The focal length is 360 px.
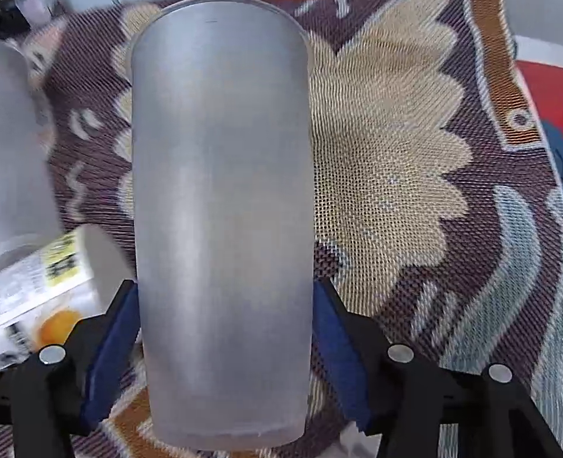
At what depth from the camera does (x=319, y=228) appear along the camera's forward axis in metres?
0.198

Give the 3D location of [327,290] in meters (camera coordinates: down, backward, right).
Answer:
(0.020, -0.114, 0.015)

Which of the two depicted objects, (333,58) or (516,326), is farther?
(333,58)

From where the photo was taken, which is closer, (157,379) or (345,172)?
(157,379)

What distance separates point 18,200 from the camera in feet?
0.527

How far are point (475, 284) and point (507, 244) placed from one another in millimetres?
35

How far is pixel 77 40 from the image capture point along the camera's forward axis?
0.780ft

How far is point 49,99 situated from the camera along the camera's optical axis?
24.6 centimetres

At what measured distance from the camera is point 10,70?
0.636 ft

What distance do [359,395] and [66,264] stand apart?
0.123 metres

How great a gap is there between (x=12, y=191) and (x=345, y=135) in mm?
202

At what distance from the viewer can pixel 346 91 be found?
0.736 ft

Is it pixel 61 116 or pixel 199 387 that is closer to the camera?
pixel 199 387

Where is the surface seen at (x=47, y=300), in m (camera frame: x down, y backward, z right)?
(0.032, -0.125, -0.095)

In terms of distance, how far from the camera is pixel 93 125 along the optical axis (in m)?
0.241

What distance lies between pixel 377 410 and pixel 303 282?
0.053 metres

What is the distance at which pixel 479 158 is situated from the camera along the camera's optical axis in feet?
0.686

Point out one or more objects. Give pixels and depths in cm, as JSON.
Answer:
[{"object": "frosted cup", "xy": [222, 212], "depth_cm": 10.4}, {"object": "patterned blanket", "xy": [401, 153], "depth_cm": 21.2}]
